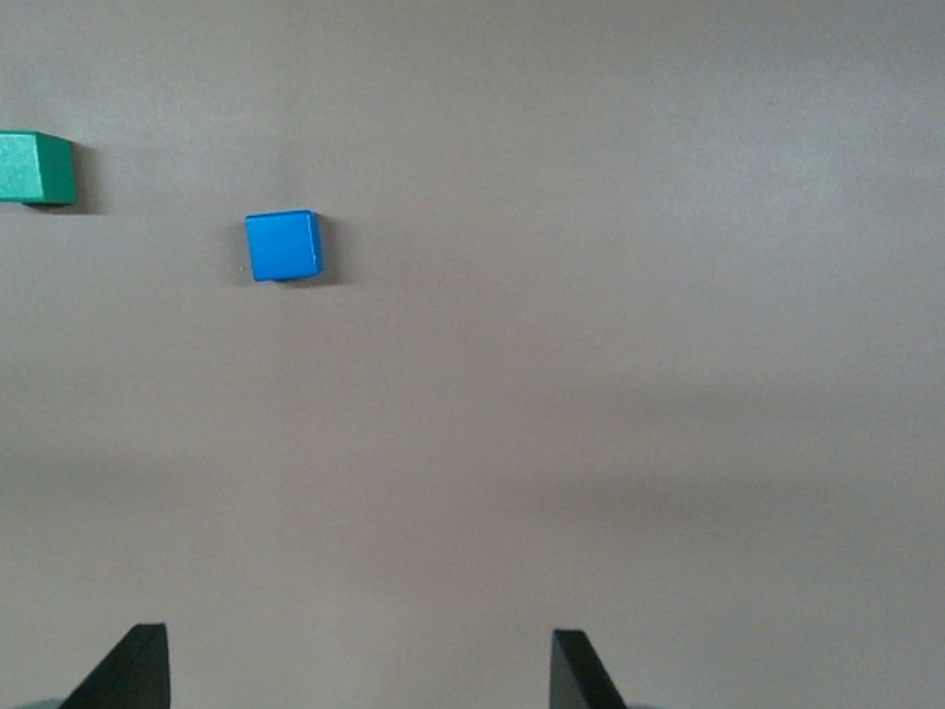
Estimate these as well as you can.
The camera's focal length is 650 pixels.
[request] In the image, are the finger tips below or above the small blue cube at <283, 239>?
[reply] below
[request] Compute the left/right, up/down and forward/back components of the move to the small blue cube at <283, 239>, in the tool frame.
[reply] 0.082 m to the left, then 0.147 m up, then 0.352 m forward
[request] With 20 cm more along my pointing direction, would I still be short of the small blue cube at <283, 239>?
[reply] yes
